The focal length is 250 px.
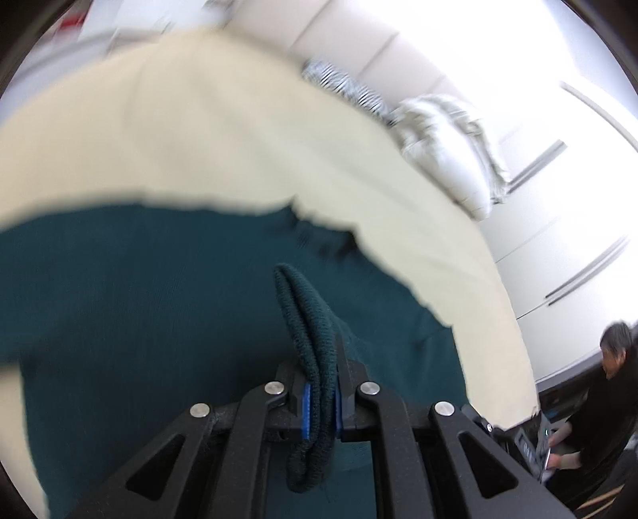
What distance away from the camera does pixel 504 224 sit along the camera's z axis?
1583 mm

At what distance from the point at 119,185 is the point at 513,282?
7.155 feet

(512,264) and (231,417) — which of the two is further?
(512,264)

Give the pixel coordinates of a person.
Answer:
[614, 379]

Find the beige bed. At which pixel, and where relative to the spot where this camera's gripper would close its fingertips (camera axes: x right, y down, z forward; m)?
(199,132), offset (-0.208, -0.289, 0.216)

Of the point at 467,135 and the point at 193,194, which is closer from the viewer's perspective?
the point at 193,194

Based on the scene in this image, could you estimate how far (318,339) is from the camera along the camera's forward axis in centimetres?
9.9

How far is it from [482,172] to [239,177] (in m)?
1.26

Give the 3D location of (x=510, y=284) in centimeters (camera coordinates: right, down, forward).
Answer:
(150.6, 5.7, 151.3)

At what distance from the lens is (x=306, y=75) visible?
985 mm

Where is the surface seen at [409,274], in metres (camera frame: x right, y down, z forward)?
(0.183, -0.004, 0.476)

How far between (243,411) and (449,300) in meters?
0.58

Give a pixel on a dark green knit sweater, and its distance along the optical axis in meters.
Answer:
[139,300], 0.173 meters

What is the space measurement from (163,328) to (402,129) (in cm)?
133.1

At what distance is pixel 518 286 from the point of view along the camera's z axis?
4.751 ft

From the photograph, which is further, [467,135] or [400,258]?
[467,135]

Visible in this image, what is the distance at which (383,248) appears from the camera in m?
0.47

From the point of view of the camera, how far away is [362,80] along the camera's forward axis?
1193 millimetres

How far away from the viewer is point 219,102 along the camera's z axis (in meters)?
0.44

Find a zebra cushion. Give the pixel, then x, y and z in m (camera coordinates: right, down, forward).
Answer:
(339,84), at (0.119, -1.055, 1.052)

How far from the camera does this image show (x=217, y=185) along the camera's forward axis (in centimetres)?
31.1
